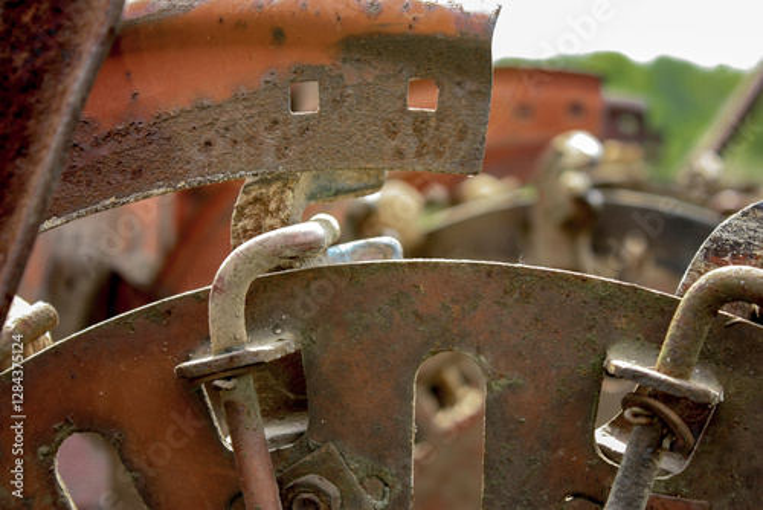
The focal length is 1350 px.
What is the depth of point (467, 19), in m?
0.673
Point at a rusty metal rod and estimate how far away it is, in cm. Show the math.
Position in the image: (255, 267)
Edges: (209, 332), (319, 214)
Span in the image = √((319 − 209)² + (332 − 214)²) = 161 px
Real span ≈ 7.5 cm
Depth = focal length × real span ÷ span in the image = 1350 × 7.5 ÷ 161 = 62.9 cm
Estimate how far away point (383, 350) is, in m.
0.649
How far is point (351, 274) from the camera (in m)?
0.650
